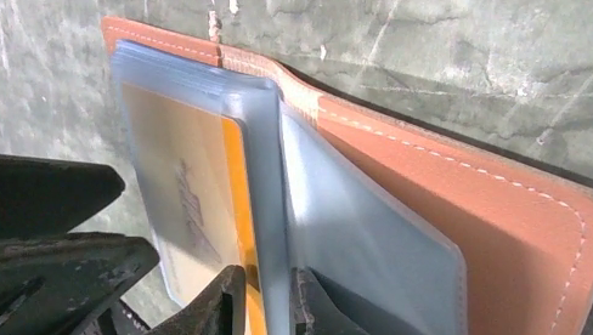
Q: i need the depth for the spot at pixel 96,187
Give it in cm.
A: It's about 19.6 centimetres away.
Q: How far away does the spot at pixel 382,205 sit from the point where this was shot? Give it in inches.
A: Close to 4.3 inches.
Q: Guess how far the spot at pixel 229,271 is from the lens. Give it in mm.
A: That's 136 millimetres.
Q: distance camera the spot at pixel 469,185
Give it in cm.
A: It's about 9.7 centimetres away.
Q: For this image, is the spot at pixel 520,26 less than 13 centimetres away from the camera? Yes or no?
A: Yes.
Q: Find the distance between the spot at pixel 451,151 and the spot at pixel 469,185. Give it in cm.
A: My estimate is 0.7 centimetres.
